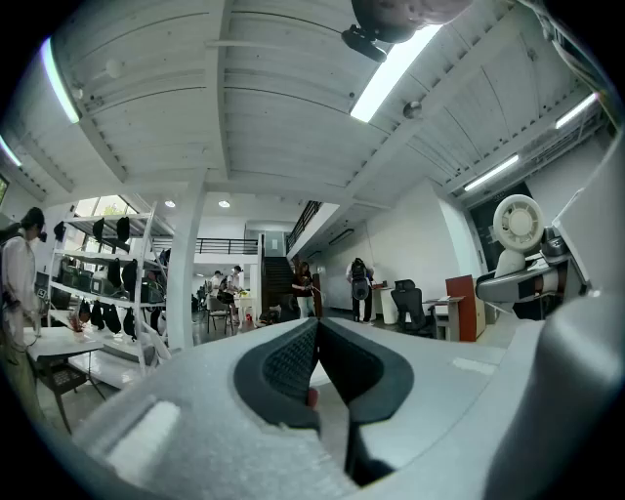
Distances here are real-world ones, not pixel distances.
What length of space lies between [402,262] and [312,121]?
2.99 meters

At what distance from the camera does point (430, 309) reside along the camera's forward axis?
189.3 centimetres

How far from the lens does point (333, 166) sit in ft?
6.76

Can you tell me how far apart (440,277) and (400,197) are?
1830 millimetres

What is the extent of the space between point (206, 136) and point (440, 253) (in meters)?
3.88

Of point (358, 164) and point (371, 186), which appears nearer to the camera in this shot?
point (358, 164)

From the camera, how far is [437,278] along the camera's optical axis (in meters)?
2.17

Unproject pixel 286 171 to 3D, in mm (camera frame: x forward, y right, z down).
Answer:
(2085, -431, -1164)

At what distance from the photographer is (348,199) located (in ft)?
8.35

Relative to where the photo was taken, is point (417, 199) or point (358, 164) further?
point (417, 199)

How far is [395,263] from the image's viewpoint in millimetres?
3064

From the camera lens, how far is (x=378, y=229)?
3518 mm

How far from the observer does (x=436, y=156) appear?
1.74 metres

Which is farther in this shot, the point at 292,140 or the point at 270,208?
the point at 270,208

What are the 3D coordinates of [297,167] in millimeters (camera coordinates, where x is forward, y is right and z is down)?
(2030, -260, -1193)

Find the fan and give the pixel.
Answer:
(516,222)

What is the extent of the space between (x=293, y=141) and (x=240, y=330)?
3.75 m

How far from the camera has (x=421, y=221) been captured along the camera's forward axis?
2.48 meters
